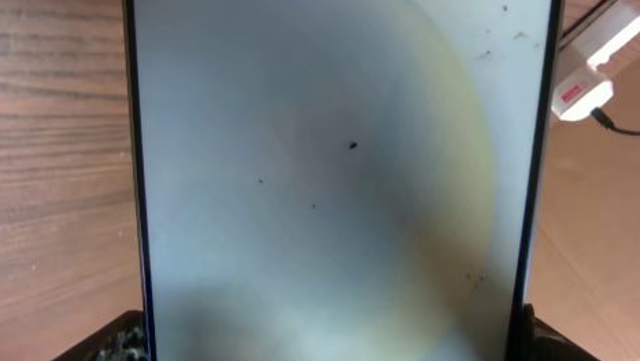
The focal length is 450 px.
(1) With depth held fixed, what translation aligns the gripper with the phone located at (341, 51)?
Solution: Right: 0.2 cm, up: 5.8 cm.
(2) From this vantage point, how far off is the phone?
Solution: Approx. 7.5 cm.
